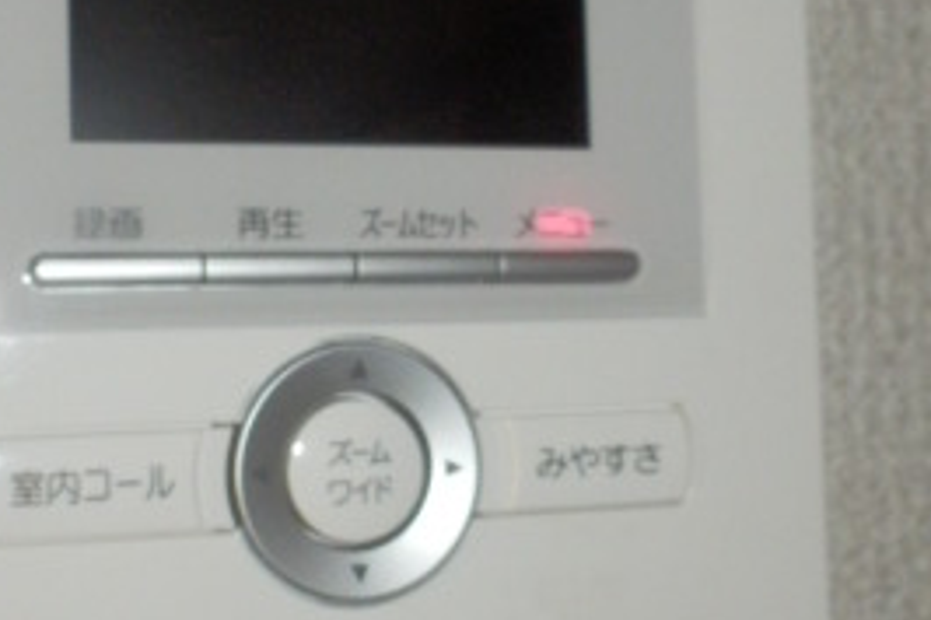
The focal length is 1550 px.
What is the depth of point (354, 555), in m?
0.192
